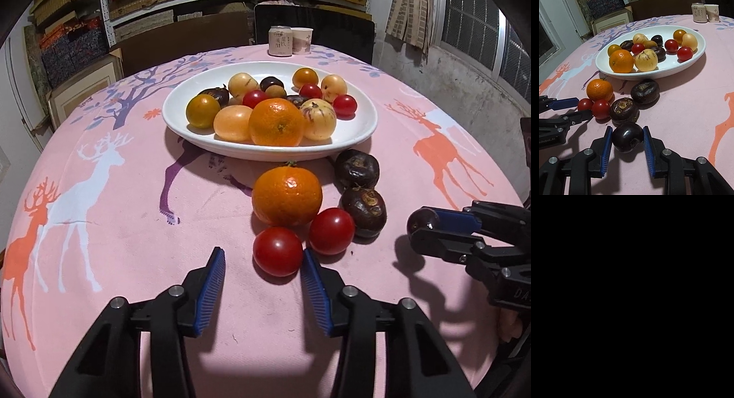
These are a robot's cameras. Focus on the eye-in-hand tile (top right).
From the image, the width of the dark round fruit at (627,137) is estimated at 33 millimeters.
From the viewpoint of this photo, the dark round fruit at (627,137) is 107 millimeters away.
